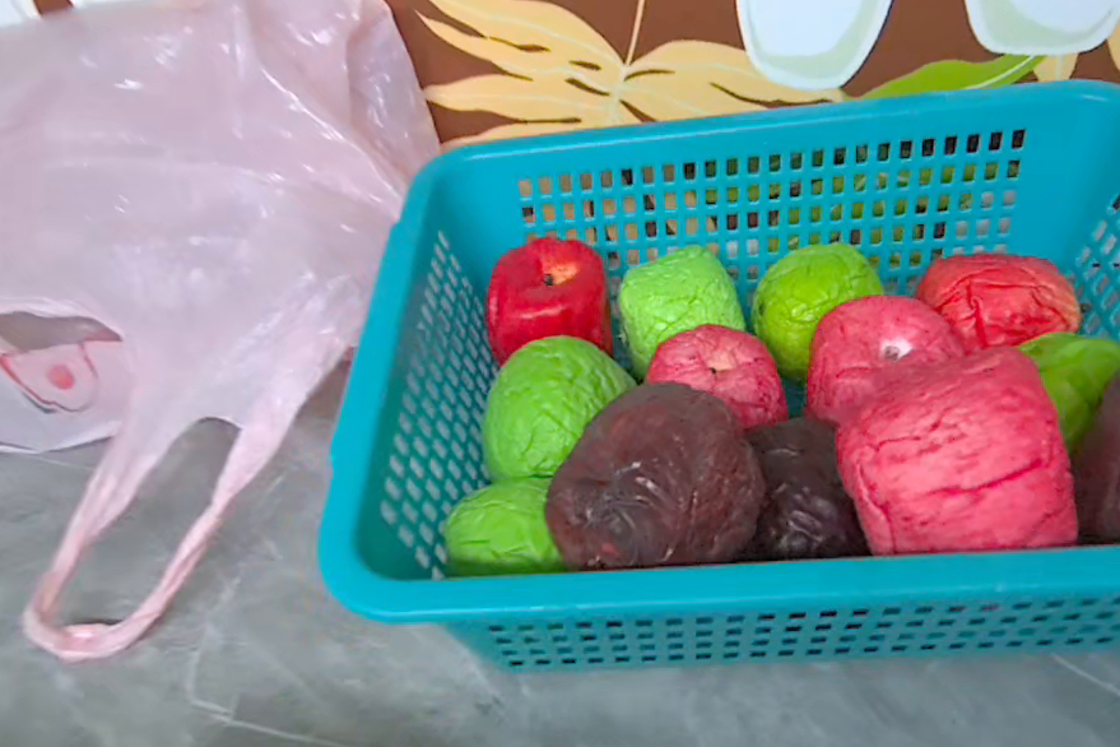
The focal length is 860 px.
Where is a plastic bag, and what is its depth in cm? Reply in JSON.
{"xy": [144, 170], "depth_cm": 43.8}
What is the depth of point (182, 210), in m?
0.433
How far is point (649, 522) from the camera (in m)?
0.272
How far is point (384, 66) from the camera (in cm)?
47.4
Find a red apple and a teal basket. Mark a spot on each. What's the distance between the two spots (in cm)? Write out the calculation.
Red apple: pixel (552, 275), depth ~ 42.7 cm
Teal basket: pixel (1053, 170), depth ~ 42.1 cm
Gap across the image ~ 25.0 cm
Depth gap = 42.7 - 42.1 = 0.6 cm
Distance = sqrt(gap across the image**2 + depth gap**2) = sqrt(25.0**2 + 0.6**2) = 25.0 cm
